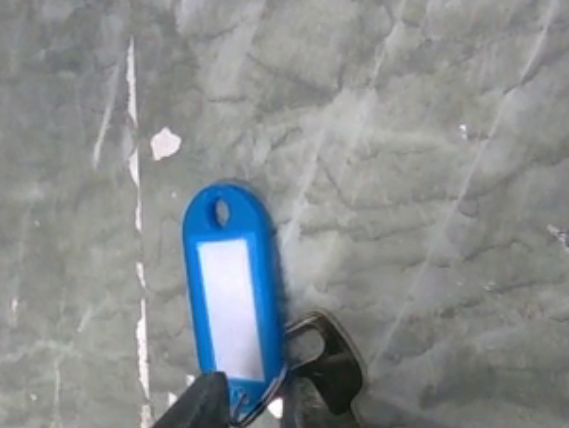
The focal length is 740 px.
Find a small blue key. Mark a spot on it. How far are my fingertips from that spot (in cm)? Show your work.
Where the fingertips would meet: at (268, 386), depth ≈ 14.9 cm
Small blue key: at (234, 283), depth ≈ 15.0 cm
Ahead = object depth - fingertip depth = 15.0 - 14.9 = 0.1 cm
Right of the fingertips ≈ -0.7 cm
Down from the fingertips ≈ -2.1 cm
Distance = √(ahead² + right² + down²) = √(0.1² + (-0.7)² + (-2.1)²) = 2.2 cm
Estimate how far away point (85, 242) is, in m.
0.182
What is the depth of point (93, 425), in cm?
19.7
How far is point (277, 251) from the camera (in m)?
0.151
